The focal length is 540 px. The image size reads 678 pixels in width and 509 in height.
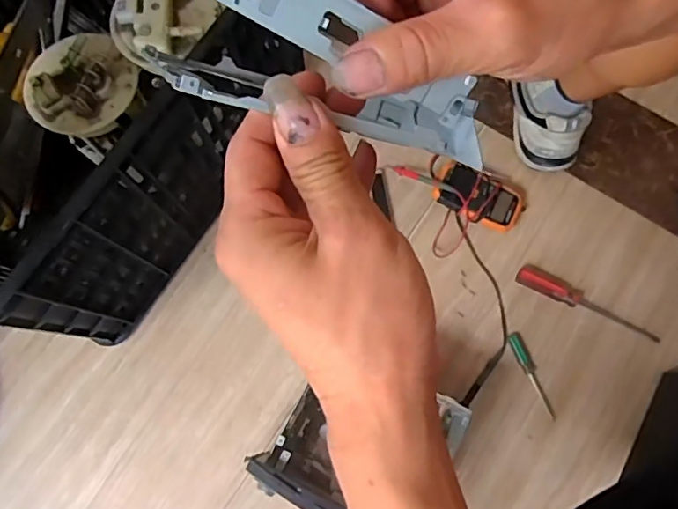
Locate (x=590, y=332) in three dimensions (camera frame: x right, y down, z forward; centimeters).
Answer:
(32.7, 10.1, 70.4)

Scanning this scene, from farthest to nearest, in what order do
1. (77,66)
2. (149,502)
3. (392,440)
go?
(149,502), (77,66), (392,440)

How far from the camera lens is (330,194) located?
199mm

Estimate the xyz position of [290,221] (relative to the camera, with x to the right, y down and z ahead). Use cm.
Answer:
(-1.8, -1.2, 20.3)

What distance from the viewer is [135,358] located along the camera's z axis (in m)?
0.71

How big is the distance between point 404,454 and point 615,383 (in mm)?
606

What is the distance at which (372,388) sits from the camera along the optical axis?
18.9 cm

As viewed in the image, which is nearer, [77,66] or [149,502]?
[77,66]

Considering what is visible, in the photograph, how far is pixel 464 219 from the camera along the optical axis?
2.395 ft

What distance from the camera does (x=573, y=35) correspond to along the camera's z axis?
0.21 metres

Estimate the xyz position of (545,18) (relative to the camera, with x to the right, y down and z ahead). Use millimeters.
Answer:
(76, -87, 199)

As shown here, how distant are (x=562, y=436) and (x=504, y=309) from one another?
171mm

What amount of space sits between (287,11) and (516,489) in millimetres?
650

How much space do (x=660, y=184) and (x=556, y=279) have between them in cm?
20.5

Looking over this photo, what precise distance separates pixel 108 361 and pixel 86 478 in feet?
0.47

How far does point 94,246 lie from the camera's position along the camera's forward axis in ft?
1.78

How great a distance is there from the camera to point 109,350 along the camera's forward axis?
2.311 feet

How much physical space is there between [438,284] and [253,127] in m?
0.55

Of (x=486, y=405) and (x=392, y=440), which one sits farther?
(x=486, y=405)

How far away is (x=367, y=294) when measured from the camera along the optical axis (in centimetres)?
18.7

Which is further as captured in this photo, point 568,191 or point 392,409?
point 568,191

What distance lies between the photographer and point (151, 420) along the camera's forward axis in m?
0.69

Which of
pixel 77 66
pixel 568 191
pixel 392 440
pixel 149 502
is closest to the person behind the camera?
pixel 392 440
